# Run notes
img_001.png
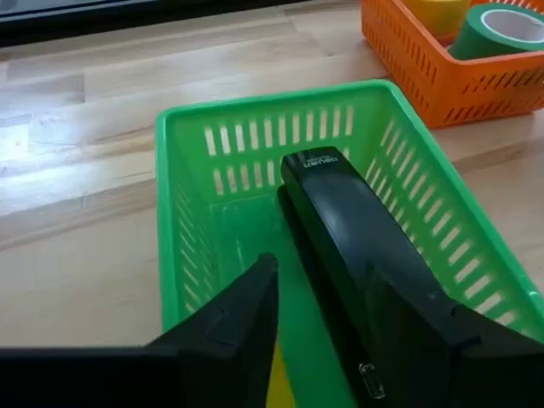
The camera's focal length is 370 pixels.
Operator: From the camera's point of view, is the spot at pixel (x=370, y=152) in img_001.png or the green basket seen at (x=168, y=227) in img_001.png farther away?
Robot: spot at pixel (x=370, y=152) in img_001.png
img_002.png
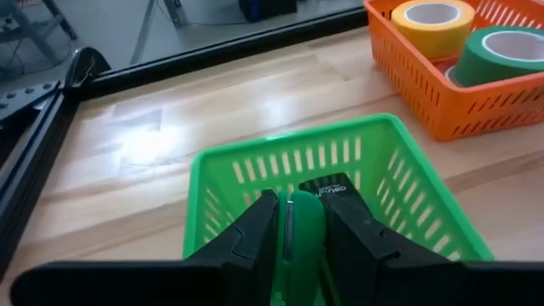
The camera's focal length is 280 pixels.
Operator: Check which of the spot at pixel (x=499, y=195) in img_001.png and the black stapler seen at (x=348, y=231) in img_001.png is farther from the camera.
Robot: spot at pixel (x=499, y=195) in img_001.png
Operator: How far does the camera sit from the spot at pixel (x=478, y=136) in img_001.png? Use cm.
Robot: 24.2
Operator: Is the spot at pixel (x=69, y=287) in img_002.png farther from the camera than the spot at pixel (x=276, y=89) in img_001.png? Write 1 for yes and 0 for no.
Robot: 0
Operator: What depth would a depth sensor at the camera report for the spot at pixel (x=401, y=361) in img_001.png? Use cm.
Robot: 7.7
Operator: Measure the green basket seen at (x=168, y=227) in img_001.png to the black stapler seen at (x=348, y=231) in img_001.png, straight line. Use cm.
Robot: 6.8
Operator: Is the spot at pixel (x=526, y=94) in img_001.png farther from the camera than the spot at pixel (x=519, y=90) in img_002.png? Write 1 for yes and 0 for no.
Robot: 1
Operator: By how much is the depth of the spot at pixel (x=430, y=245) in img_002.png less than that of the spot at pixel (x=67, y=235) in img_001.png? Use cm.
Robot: 7.4
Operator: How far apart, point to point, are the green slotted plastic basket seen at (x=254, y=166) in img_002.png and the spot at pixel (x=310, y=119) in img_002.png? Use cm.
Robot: 10.2
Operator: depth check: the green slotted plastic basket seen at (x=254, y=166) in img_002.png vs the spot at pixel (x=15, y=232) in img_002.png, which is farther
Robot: spot at pixel (x=15, y=232) in img_002.png
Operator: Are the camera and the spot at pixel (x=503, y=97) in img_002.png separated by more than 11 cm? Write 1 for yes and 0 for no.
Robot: 1
